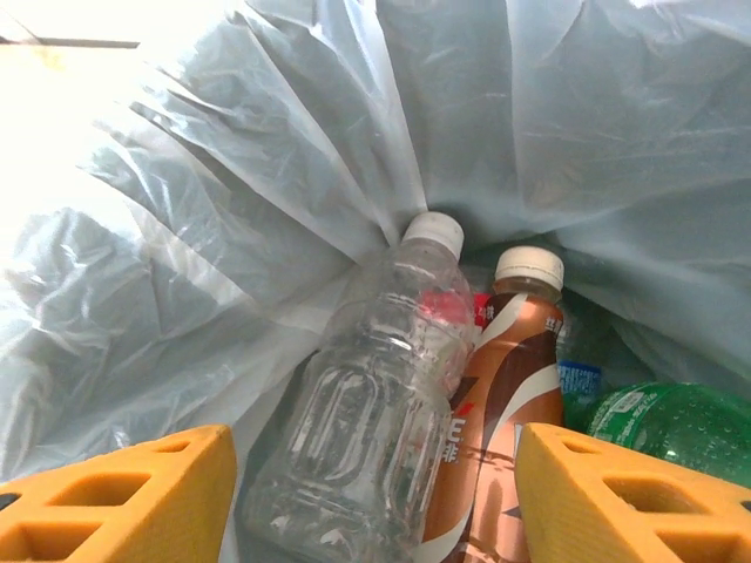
Reading the image from its top edge downward, does the white cap at (535, 263) come after the crushed green bottle at (695, 427)? -> no
If the camera image were accidentally flipped horizontally once, which side of the gripper would the white cap at (535, 263) be on, right or left? -> left
If a tool sits on the left side of the crushed green bottle at (695, 427) in the camera's view and pushes it sideways, will the crushed green bottle at (695, 427) move away from the gripper? -> yes
If a horizontal line sweeps down the photo from its top edge, which would it touch first, the crushed green bottle at (695, 427) or the white cap at (535, 263)? -> the white cap
In a photo editor, should I drag the white cap at (535, 263) left or right to bring it horizontally closer to the crushed green bottle at (695, 427)? -> right
